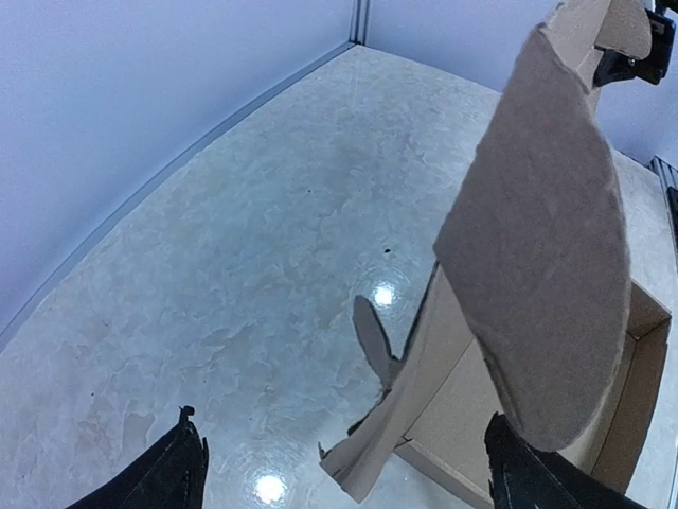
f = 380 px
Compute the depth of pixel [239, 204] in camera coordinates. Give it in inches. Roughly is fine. 17 in
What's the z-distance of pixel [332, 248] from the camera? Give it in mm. 390 mm
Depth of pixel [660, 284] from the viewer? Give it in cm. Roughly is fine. 39 cm
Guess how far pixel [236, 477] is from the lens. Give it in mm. 250 mm
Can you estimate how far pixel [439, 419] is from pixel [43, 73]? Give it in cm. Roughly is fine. 49 cm
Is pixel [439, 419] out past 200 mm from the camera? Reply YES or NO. YES
